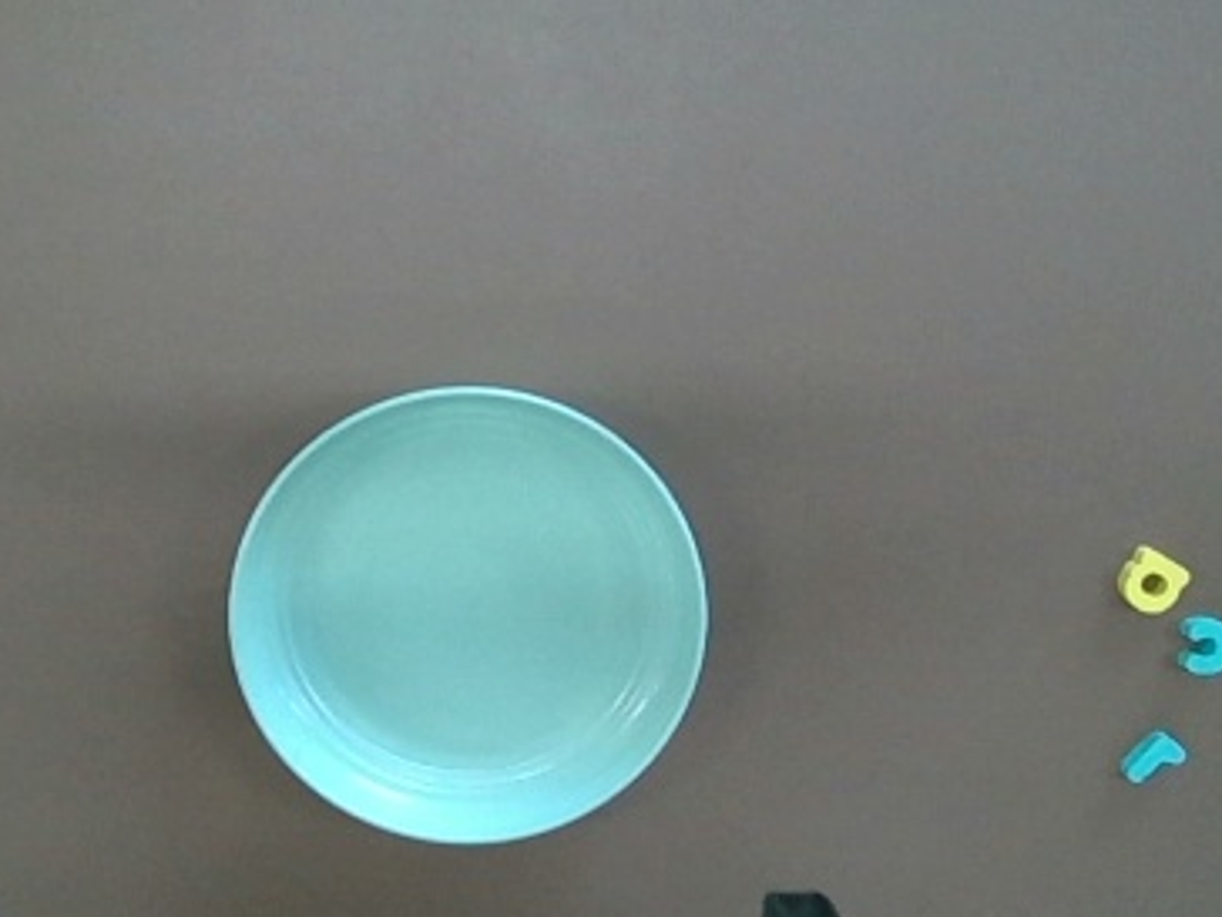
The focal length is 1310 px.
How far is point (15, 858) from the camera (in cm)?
58.4
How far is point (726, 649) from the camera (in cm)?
56.8
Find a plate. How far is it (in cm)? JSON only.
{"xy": [464, 586], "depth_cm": 55.8}
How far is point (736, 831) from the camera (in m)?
0.582
